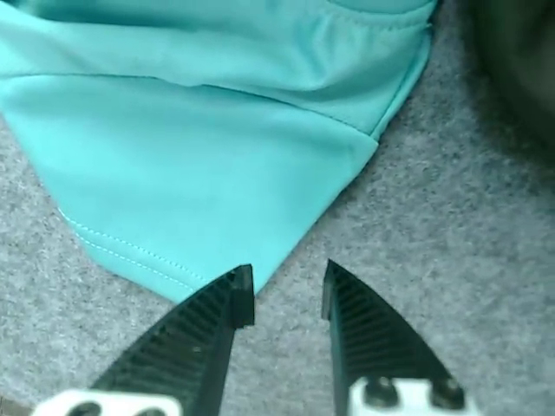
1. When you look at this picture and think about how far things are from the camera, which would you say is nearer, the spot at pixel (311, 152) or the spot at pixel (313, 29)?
spot at pixel (313, 29)
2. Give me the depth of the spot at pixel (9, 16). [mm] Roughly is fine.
120
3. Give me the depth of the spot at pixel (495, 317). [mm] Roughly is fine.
159
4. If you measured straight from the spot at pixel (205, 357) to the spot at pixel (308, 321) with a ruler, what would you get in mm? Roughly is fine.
88
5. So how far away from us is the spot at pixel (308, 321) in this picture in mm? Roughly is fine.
171
